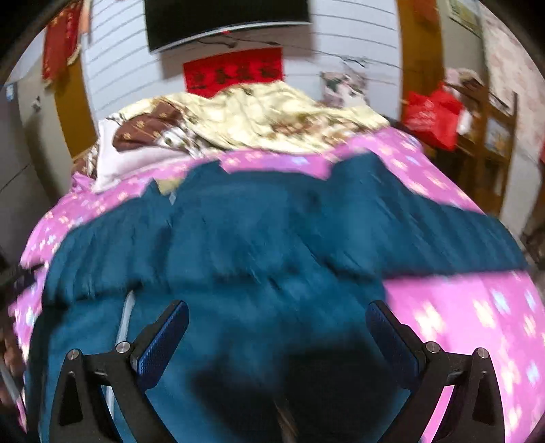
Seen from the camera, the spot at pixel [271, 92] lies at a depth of 77.1 cm.
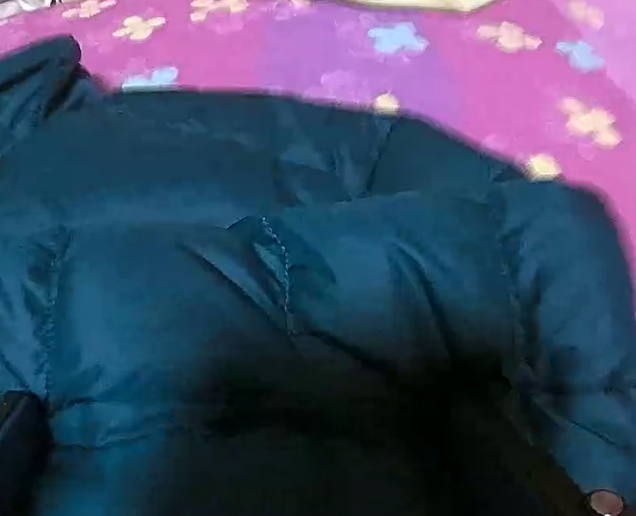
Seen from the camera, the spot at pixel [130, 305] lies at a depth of 12.1 cm.
